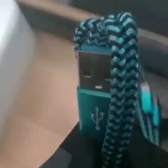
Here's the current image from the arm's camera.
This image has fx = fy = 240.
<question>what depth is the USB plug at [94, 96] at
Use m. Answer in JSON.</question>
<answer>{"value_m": 0.075}</answer>
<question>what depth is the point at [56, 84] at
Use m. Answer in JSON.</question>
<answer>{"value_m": 0.272}</answer>
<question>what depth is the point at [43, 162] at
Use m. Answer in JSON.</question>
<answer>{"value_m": 0.263}</answer>
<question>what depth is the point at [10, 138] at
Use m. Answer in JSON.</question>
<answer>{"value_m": 0.271}</answer>
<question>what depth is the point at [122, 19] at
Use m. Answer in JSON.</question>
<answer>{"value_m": 0.067}</answer>
